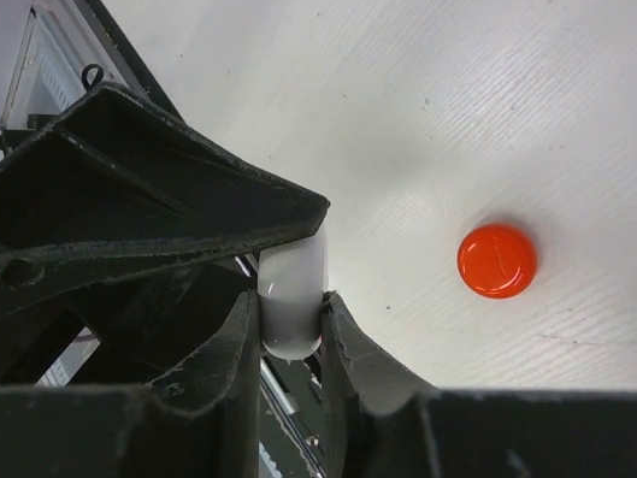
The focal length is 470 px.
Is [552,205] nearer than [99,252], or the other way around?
[99,252]

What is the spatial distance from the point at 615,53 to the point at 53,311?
11.96 inches

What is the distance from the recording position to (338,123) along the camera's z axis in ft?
1.227

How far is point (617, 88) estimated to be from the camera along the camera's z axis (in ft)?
0.872

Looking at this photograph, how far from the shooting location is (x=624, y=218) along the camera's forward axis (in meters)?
0.273

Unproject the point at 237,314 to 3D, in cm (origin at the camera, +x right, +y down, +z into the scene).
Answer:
(-2.1, 1.9, 11.9)

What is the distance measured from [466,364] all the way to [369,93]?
0.695 ft

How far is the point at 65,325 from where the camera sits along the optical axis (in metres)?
0.171

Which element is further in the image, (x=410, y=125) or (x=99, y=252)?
(x=410, y=125)

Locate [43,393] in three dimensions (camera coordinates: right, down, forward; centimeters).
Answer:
(-2.0, 1.1, 3.4)

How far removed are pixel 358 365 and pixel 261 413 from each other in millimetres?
20

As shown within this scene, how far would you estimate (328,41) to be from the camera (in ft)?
1.209

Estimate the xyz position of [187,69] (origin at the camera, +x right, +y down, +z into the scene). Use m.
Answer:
(-0.132, -0.170, 0.468)

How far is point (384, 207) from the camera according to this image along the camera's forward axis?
36.2cm

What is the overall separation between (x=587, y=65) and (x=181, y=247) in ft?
0.855

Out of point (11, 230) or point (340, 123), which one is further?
point (340, 123)

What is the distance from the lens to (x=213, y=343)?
0.099m

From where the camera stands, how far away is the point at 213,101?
453 mm

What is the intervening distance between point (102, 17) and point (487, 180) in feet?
1.587

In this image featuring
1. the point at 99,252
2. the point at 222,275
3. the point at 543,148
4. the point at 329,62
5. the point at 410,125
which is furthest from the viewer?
the point at 329,62

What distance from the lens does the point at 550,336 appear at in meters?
0.305

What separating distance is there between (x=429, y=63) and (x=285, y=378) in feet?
0.993

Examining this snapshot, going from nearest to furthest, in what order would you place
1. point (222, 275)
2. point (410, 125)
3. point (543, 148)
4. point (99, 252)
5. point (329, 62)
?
point (99, 252)
point (222, 275)
point (543, 148)
point (410, 125)
point (329, 62)
